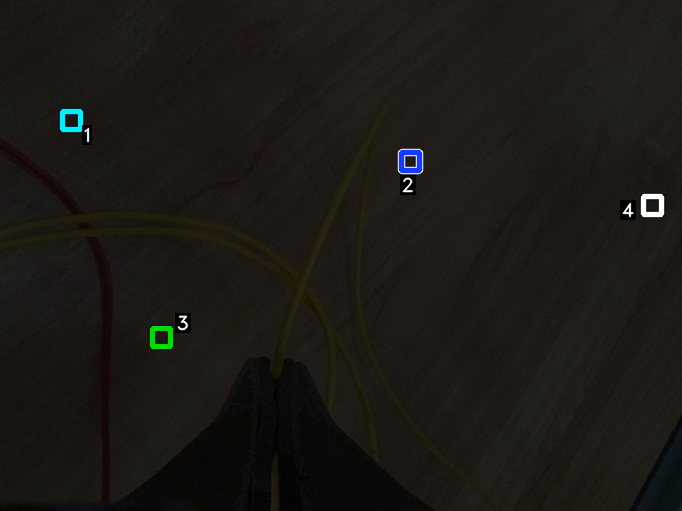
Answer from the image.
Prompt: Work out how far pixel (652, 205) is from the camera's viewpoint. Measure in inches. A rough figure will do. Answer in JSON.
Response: {"estimate_in": 14}

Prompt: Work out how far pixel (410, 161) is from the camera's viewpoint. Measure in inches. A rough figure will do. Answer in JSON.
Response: {"estimate_in": 9}

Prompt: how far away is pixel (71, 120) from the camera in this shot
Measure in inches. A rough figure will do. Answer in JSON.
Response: {"estimate_in": 6}

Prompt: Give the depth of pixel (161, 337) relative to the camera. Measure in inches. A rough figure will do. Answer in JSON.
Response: {"estimate_in": 7}

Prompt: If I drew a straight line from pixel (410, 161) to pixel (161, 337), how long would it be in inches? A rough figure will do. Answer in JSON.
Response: {"estimate_in": 4}

